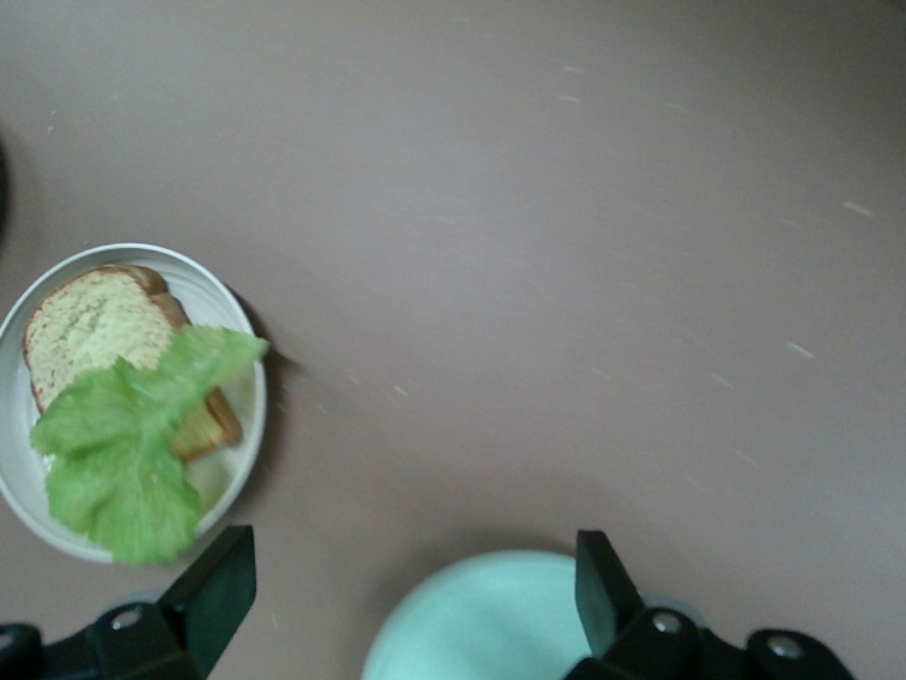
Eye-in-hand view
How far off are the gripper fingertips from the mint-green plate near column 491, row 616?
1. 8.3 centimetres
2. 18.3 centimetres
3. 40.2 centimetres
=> 2.
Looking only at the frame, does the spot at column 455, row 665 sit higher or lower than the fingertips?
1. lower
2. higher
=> 1.
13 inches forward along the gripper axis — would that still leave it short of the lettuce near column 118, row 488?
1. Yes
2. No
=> 2.
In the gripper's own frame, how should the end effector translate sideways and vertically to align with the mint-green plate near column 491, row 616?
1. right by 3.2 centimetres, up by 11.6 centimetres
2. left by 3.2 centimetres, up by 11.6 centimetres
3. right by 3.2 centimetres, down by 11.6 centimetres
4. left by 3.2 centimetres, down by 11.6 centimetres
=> 3.
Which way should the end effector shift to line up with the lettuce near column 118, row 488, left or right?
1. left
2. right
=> 1.
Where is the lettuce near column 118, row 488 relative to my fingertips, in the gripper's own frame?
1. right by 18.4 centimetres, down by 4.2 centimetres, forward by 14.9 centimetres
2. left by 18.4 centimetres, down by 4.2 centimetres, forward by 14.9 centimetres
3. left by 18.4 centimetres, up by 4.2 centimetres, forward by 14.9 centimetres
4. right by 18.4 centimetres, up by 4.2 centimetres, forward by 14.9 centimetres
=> 2.
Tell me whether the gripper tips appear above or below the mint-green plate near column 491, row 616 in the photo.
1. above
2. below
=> 1.
